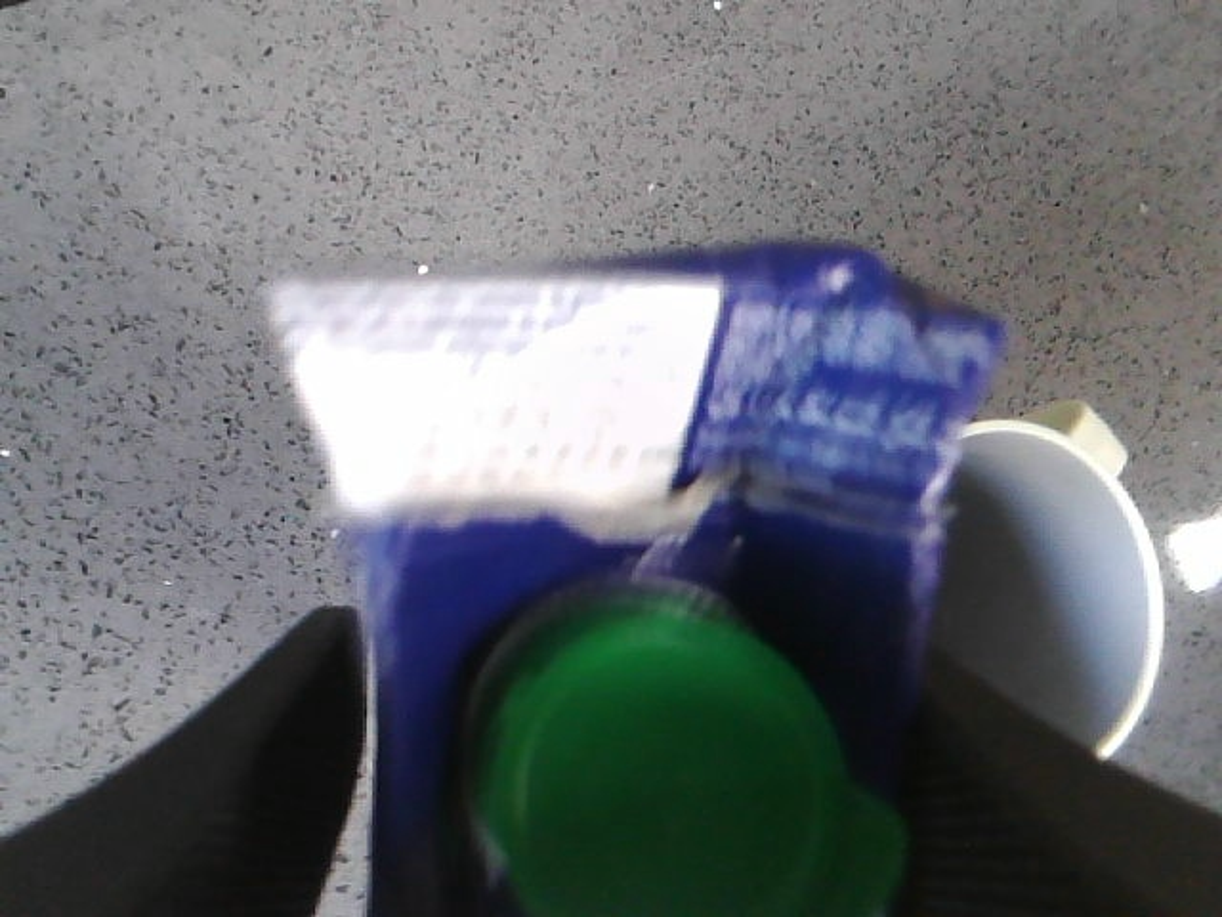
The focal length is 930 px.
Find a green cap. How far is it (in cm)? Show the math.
Position in the image: (659, 774)
Edges: (470, 750), (839, 750)
Size in the image = 839 - 470 = 369 px
Physical size ≈ 3.4 cm
Depth = focal length * physical size / size in the image = 930 * 3.4 / 369 = 8.6 cm
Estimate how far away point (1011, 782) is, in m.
0.07
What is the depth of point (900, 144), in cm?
35.2
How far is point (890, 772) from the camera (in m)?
0.09
